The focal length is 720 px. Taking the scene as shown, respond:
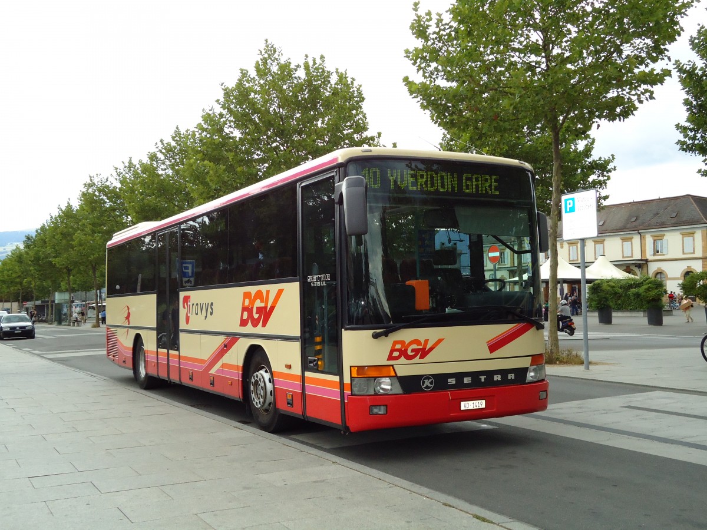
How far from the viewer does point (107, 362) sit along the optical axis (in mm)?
21984

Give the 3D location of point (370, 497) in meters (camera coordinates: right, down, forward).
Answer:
(0.14, 1.84, 5.67)

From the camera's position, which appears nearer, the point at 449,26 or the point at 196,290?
the point at 196,290

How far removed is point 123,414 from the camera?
10.6 metres

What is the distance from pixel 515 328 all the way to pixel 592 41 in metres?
10.1

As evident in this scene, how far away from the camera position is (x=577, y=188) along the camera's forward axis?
33.2m

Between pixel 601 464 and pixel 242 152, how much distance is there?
2138 centimetres

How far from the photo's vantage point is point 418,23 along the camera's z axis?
1753 centimetres

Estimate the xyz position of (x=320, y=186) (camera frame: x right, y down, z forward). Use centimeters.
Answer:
(-37, -86, 797)

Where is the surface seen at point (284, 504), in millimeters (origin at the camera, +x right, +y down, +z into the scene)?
(-530, 1838, 5512)

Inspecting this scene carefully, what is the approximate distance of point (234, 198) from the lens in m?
10.3

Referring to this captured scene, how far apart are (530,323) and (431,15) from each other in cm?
1165

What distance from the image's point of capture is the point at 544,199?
3203 cm

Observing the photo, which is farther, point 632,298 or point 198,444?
point 632,298

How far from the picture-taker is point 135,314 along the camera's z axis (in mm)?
14953

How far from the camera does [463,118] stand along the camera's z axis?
1705 centimetres

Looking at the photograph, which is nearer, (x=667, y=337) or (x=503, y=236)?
(x=503, y=236)

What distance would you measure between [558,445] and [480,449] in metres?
0.88

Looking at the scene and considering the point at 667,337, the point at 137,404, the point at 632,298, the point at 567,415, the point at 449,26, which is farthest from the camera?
the point at 632,298

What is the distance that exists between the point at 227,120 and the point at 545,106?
1443 cm

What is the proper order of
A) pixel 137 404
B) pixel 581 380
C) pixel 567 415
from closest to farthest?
1. pixel 567 415
2. pixel 137 404
3. pixel 581 380

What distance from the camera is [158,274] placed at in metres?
13.5

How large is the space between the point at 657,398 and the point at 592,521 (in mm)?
6771
